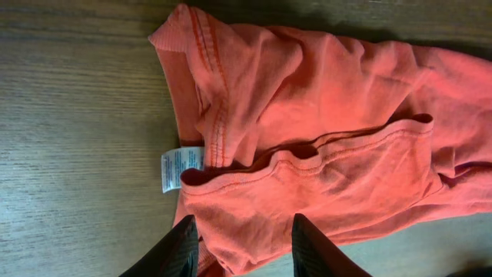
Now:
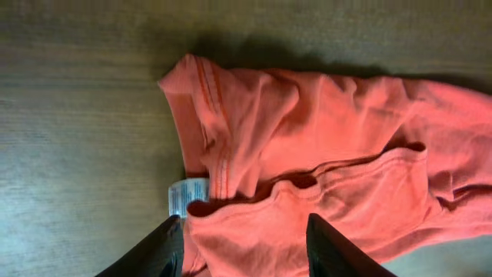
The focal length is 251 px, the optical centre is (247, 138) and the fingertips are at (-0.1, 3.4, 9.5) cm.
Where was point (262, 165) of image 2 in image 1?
[261, 132]
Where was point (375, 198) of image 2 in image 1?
[376, 171]
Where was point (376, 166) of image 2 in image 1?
[379, 138]
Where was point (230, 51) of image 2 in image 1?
[228, 4]
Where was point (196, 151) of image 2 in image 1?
[190, 116]
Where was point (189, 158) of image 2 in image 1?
[183, 125]
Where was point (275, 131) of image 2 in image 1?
[276, 94]
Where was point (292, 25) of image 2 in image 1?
out of view
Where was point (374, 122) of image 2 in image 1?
[380, 91]
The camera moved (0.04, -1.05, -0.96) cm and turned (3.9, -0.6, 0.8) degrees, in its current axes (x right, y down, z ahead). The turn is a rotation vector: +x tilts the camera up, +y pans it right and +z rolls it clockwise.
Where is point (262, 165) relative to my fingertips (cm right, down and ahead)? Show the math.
Match in image 1: (261, 132)
Lens distortion: small
Without the rotation = (261, 132) rotated by (-3.9, 0.6, -0.8) degrees = (264, 149)
Disparity in y = 149 − 165 = -16 px
Pixels from centre = 149 − 138 = 11 px
Depth = (focal length × move down − pixels from centre × move ahead) ÷ disparity = (251 × (-1.05) − 11 × (-0.96)) ÷ (-16) = (-263.55 − (-10.56)) ÷ (-16) = -252.99 ÷ (-16) = 15.8 cm
Right of the camera = (x − centre x) × depth ÷ focal length = (262 − 247) × 15.8 ÷ 251 = 0.9 cm
Down from the camera = (y − centre y) × depth ÷ focal length = (165 − 138) × 15.8 ÷ 251 = 1.7 cm
Offset = (right, down, depth) − fingertips = (0.9, 1.7, 15.8) − (-0.1, 3.4, 9.5) = (1.0, -1.7, 6.3) cm
Between the fingers? no
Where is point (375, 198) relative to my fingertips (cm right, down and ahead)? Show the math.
Match in image 1: (376, 171)
Lens distortion: small
Without the rotation = (376, 171) rotated by (-3.9, 0.6, -0.8) degrees = (381, 187)
Disparity in y = 187 − 198 = -11 px
Pixels from centre = 187 − 138 = 49 px
Depth = (focal length × move down − pixels from centre × move ahead) ÷ disparity = (251 × (-1.05) − 49 × (-0.96)) ÷ (-11) = (-263.55 − (-47.04)) ÷ (-11) = -216.51 ÷ (-11) = 19.7 cm
Right of the camera ≈ 10.2 cm
Down from the camera ≈ 4.7 cm
Offset = (right, down, depth) − fingertips = (10.2, 4.7, 19.7) − (-0.1, 3.4, 9.5) = (10.3, 1.3, 10.2) cm
Between the fingers? no
